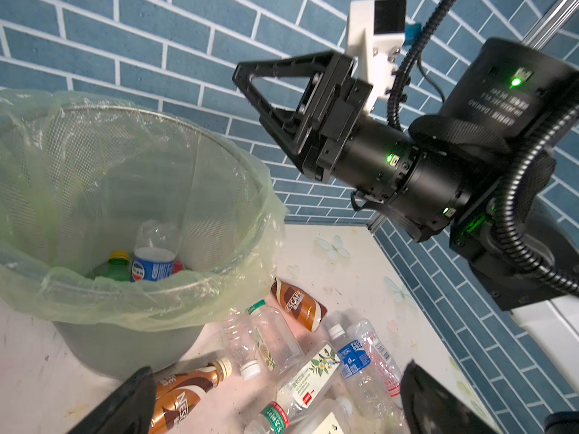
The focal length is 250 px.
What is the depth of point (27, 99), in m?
0.256
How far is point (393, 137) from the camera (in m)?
0.190
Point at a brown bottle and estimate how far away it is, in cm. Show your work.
Pixel: (183, 389)
Edges: (169, 376), (195, 404)
Size in pixels = √((195 − 169)² + (404 − 376)²) = 38 px
Physical size ≈ 5.3 cm
Distance from the camera = focal length × physical size / size in pixels = 250 × 5.3 / 38 = 34.9 cm
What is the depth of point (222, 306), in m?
0.211
